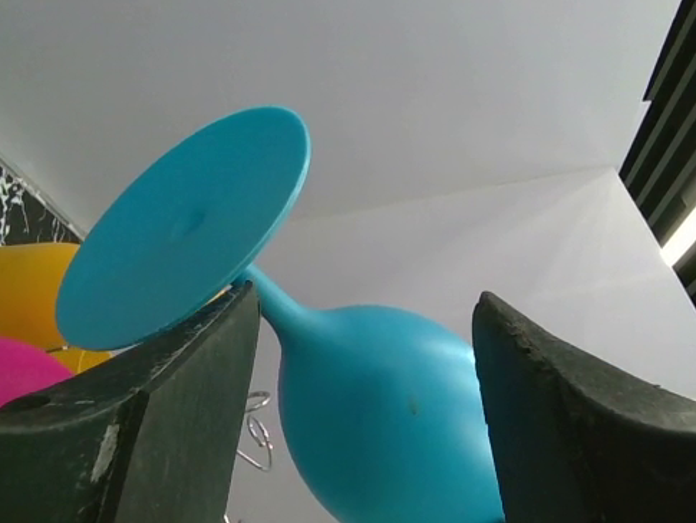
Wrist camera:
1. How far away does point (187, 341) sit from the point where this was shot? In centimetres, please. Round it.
Around 11 centimetres
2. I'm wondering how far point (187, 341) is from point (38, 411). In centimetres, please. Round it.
Around 3 centimetres
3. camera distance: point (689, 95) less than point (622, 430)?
No
